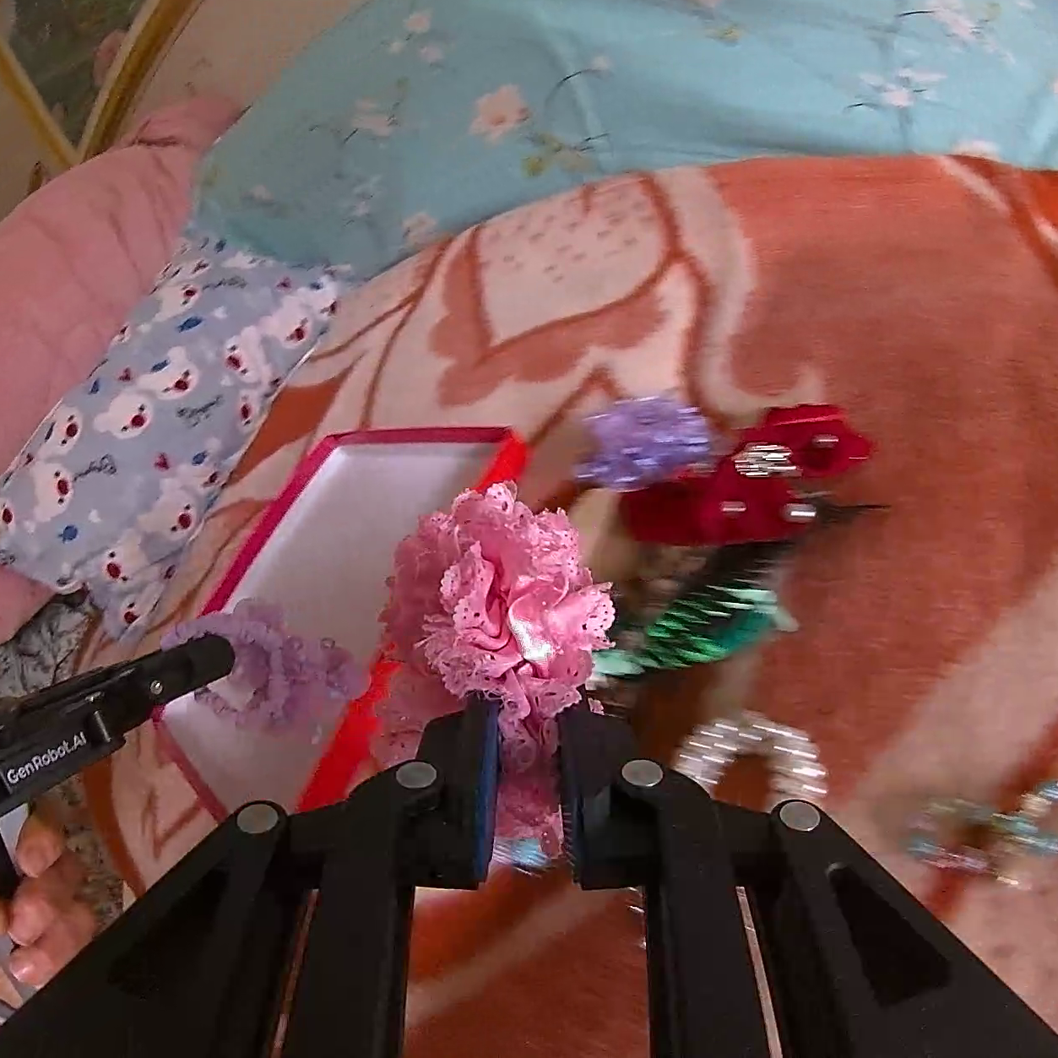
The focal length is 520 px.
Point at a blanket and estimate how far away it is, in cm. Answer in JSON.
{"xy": [733, 263], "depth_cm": 32.9}
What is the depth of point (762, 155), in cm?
32.1
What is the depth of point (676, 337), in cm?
33.5
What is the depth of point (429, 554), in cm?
13.3
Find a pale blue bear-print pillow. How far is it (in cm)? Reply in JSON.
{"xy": [100, 507], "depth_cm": 43.4}
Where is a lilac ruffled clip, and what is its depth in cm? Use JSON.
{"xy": [648, 438], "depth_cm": 24.2}
